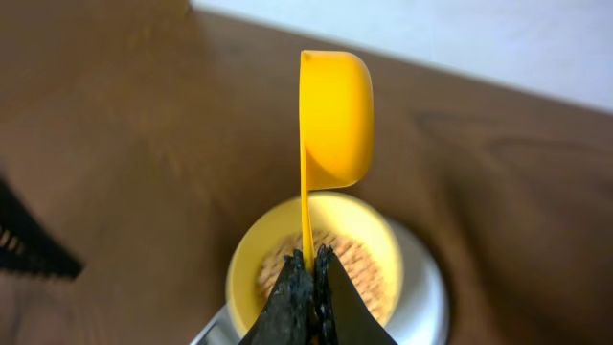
[request] To center the gripper on the bright yellow scoop, go left or right?
[reply] Relative to the gripper, the bright yellow scoop is on the right.
[request] Align with the pale yellow bowl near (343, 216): left or right?
[reply] Relative to the end effector, the pale yellow bowl falls on the right.
[request] What vertical jog, in the gripper's frame, puts the fingertips in line with the bright yellow scoop?
[reply] The up/down offset of the bright yellow scoop from the tool axis, in the end effector's frame, is 4.0 centimeters up.
[request] From the fingertips, how far forward (along the gripper axis) is the bright yellow scoop?
[reply] The remaining forward travel before the fingers are even with the bright yellow scoop is 4.2 centimeters.
